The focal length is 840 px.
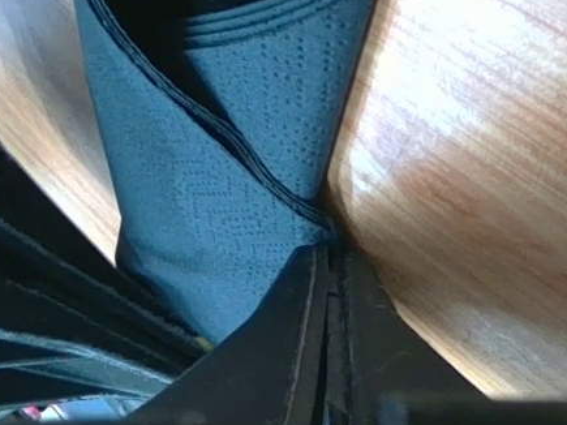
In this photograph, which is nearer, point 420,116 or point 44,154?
point 420,116

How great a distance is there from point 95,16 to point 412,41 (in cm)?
4.7

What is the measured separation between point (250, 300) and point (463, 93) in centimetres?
8.2

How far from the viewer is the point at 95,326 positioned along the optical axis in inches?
7.47

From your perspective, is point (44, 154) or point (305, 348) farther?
point (44, 154)

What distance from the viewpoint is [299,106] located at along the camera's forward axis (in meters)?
0.117

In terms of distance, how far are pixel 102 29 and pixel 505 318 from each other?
2.85 inches

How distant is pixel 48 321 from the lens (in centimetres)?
18.4

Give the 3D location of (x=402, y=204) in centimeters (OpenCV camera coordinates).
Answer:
(1.8, -0.1, 12.6)

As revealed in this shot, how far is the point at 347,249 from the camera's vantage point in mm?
144

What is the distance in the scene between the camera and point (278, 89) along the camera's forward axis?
0.379 feet

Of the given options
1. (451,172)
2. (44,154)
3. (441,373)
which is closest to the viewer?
(441,373)

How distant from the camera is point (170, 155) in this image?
0.460ft

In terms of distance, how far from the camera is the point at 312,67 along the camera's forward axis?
11.0cm

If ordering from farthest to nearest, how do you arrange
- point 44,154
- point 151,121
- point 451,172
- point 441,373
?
point 44,154
point 151,121
point 451,172
point 441,373

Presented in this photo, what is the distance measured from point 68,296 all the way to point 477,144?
119 millimetres

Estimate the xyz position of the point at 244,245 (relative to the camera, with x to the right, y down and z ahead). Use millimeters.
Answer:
(-7, 6, 153)

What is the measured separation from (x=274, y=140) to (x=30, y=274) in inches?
3.53

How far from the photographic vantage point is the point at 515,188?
103mm

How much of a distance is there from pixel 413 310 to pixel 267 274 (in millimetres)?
29

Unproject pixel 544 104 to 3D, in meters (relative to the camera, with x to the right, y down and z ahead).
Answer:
(0.028, -0.012, 0.090)

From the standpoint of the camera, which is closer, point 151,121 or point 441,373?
point 441,373

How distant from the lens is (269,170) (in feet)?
0.437
